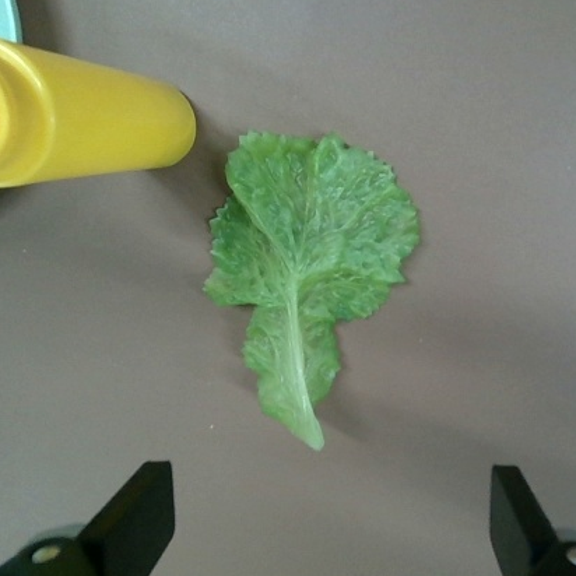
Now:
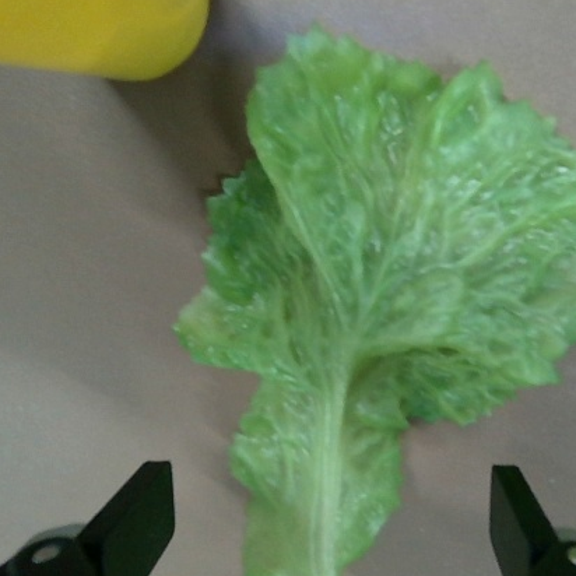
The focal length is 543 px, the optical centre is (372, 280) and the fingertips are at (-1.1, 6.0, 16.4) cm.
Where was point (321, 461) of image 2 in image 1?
[291, 339]
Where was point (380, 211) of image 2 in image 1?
[298, 210]
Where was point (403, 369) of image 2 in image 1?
[327, 292]
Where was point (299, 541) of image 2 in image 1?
[287, 384]
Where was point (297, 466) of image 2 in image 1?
[279, 347]
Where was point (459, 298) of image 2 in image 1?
[342, 244]
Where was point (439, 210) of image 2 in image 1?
[326, 204]
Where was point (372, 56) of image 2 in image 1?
[280, 137]
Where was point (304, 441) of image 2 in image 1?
[280, 333]
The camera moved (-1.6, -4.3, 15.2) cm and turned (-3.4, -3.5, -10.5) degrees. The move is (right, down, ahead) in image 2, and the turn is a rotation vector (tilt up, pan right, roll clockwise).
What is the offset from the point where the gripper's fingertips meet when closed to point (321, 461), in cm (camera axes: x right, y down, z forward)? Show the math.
In image 1: (291, 339)
Lens distortion: small
With the camera's turn undone = (291, 339) rotated by (3.4, 3.5, 10.5) degrees = (318, 294)
Shift in y = 294 - 461 = -167 px
Pixels from centre = 294 - 280 = 14 px
Depth = (focal length * move down - pixels from centre * move ahead) / shift = (543 * (-4.3) - 14 * 15.2) / (-167) = (-2334.9 - 212.8) / (-167) = -2547.7 / (-167) = 15.3 cm
Right of the camera = (x - centre x) * depth / focal length = (321 - 372) * 15.3 / 543 = -1.4 cm
Down from the camera = (y - centre y) * depth / focal length = (461 - 280) * 15.3 / 543 = 5.1 cm
From the fingertips = (right, down, depth) - fingertips = (-1.4, 5.1, 15.3) - (-1.1, 6.0, 16.4) = (-0.3, -0.9, -1.1) cm
Between the fingers? maybe
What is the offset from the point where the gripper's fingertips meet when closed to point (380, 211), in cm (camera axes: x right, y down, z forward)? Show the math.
In image 1: (298, 210)
Lens distortion: small
With the camera's turn undone = (298, 210) rotated by (3.4, 3.5, 10.5) degrees = (348, 168)
Shift in y = 168 - 211 = -43 px
Pixels from centre = 168 - 280 = -112 px
Depth = (focal length * move down - pixels from centre * move ahead) / shift = (543 * (-4.3) - (-112) * 15.2) / (-43) = (-2334.9 - (-1702.4)) / (-43) = -632.5 / (-43) = 14.7 cm
Right of the camera = (x - centre x) * depth / focal length = (380 - 372) * 14.7 / 543 = 0.2 cm
Down from the camera = (y - centre y) * depth / focal length = (211 - 280) * 14.7 / 543 = -1.9 cm
From the fingertips = (right, down, depth) - fingertips = (0.2, -1.9, 14.7) - (-1.1, 6.0, 16.4) = (1.3, -7.9, -1.7) cm
Between the fingers? no
